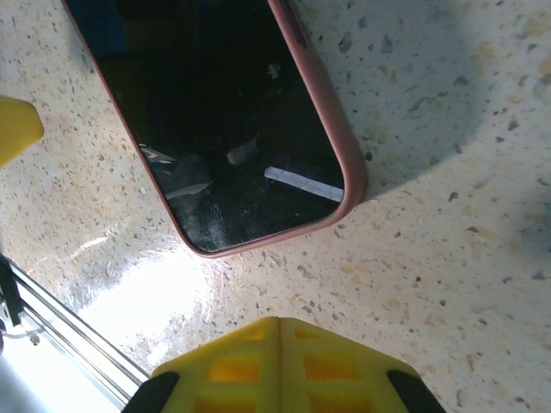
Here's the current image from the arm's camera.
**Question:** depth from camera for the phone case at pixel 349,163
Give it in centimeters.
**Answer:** The camera is 8.4 cm from the phone case at pixel 349,163.

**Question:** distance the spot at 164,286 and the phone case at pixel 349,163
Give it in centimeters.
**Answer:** They're about 11.8 cm apart.

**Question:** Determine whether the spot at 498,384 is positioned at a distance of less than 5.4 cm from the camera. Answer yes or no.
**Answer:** no

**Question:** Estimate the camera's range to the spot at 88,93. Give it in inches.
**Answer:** Looks like 5.7 in.

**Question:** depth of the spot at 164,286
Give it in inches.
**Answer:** Approximately 6.4 in.

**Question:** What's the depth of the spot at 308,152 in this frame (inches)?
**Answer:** 3.5 in or so.

